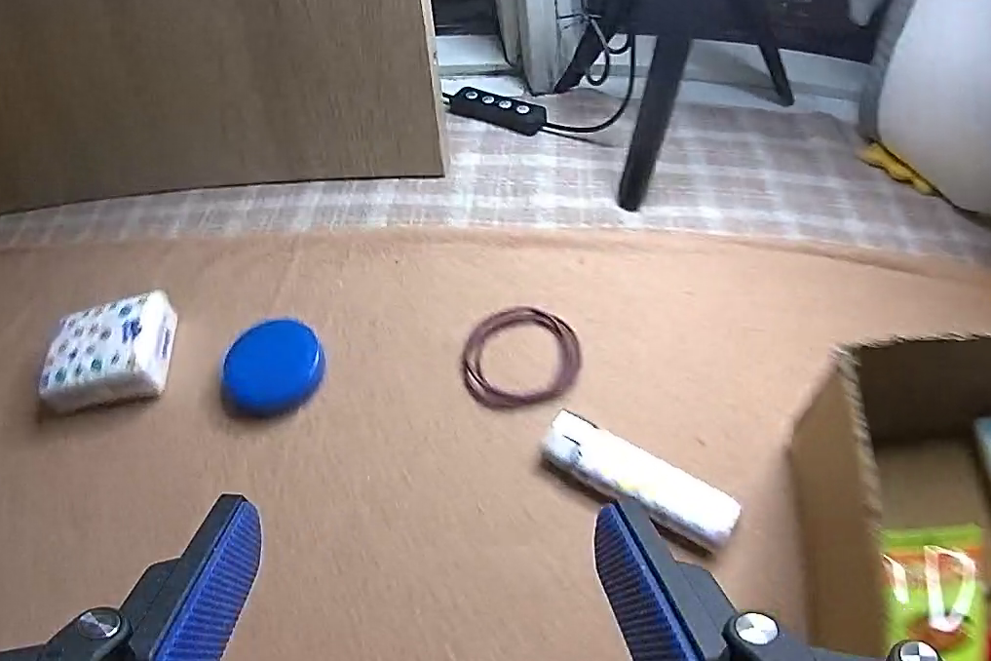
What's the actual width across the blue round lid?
5.1 cm
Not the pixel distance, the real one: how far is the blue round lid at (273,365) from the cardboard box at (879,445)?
27.7 cm
